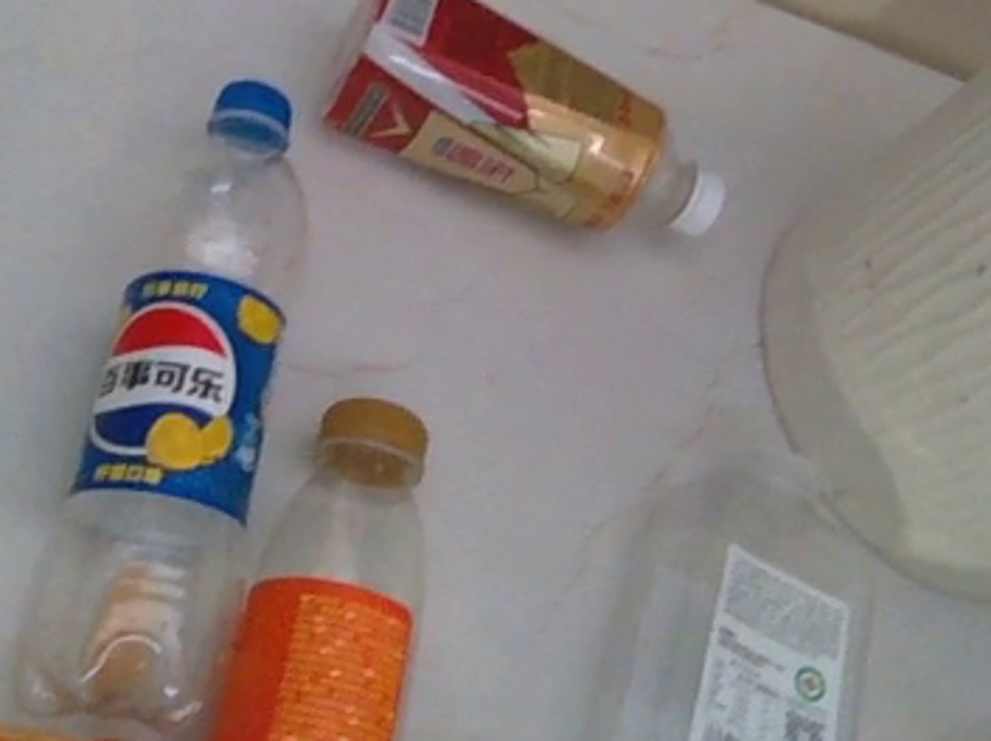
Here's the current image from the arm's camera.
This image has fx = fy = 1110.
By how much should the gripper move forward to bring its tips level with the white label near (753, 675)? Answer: Measured along the approach axis, the fingertips are short of the white label near (753, 675) by 23.2 centimetres.
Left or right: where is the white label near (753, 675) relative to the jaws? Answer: Measured against the claw, the white label near (753, 675) lies right.
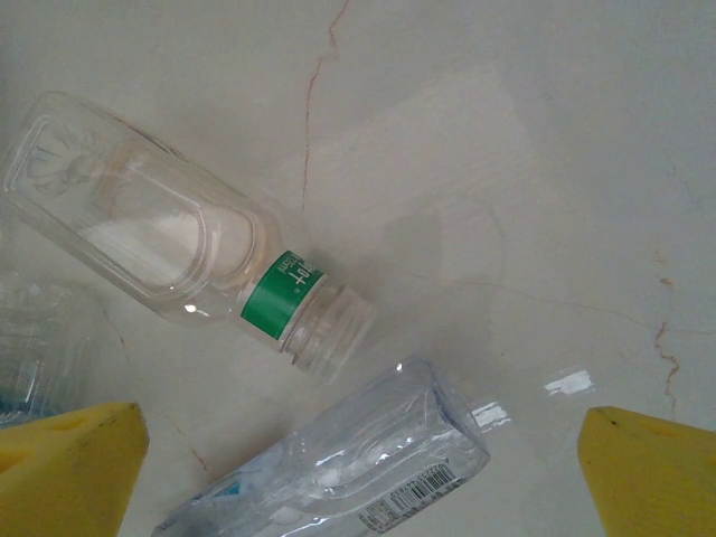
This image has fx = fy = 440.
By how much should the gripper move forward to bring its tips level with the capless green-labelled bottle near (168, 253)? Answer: Measured along the approach axis, the fingertips are short of the capless green-labelled bottle near (168, 253) by 8.6 centimetres.
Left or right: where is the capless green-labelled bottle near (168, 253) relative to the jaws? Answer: Measured against the claw, the capless green-labelled bottle near (168, 253) lies left.
